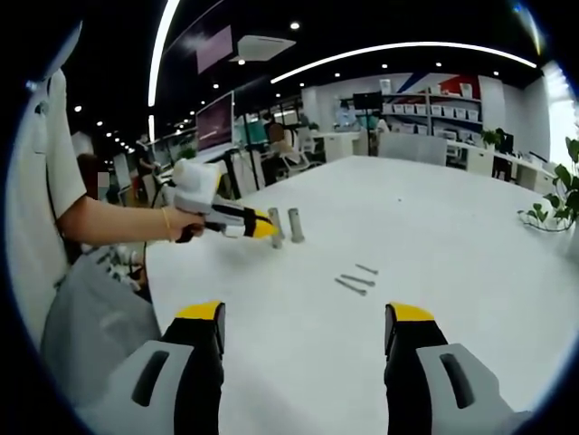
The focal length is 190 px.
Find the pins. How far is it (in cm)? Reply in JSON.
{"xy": [295, 224], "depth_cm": 35.3}
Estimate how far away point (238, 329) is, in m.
0.207
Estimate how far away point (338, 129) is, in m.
4.583
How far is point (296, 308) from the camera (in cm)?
23.0
